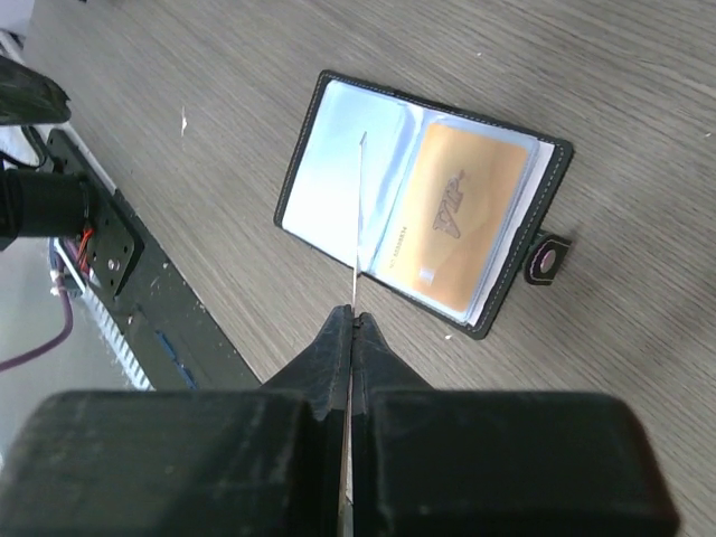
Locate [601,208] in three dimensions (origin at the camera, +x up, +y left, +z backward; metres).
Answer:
(0.026, -0.107, -0.192)

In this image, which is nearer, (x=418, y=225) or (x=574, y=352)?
(x=574, y=352)

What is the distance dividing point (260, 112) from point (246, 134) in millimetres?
19

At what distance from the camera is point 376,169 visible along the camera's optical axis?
0.246 meters

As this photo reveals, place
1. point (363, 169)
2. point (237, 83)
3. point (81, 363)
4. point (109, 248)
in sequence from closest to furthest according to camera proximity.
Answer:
point (363, 169) → point (237, 83) → point (109, 248) → point (81, 363)

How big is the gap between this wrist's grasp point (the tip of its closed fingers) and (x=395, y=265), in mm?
97

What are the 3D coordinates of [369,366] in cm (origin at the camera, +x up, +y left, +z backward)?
(-2.1, -0.2, -9.4)

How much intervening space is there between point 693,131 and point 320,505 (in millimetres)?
198

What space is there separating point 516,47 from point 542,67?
17 millimetres

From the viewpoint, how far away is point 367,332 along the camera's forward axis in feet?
0.391

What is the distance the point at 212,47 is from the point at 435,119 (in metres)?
0.203

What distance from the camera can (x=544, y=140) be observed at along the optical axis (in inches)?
7.85

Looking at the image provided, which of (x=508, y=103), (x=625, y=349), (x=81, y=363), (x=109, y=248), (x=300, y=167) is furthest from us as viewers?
(x=81, y=363)

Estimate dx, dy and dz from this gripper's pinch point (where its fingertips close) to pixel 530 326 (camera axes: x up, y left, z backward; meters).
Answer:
(-0.010, -0.085, -0.061)

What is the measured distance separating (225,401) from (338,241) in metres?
0.229

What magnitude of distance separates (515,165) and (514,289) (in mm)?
59

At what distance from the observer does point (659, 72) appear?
17.9cm

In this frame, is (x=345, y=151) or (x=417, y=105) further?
(x=345, y=151)

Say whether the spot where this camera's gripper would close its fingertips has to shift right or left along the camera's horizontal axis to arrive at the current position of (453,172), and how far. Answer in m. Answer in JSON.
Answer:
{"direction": "right", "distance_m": 0.050}

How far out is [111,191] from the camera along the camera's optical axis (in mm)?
416

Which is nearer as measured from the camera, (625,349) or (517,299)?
(625,349)

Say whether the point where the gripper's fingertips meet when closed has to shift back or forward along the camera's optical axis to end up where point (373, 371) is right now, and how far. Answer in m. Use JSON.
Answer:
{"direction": "back", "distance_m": 0.059}

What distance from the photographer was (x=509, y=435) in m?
0.032

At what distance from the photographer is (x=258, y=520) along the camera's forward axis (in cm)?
3.1

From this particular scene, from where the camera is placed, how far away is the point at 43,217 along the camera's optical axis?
38.2 centimetres

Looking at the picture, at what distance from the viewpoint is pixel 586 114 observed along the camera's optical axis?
0.194 meters

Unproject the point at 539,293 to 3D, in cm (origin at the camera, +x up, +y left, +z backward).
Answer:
(-1.2, -8.6, -20.8)
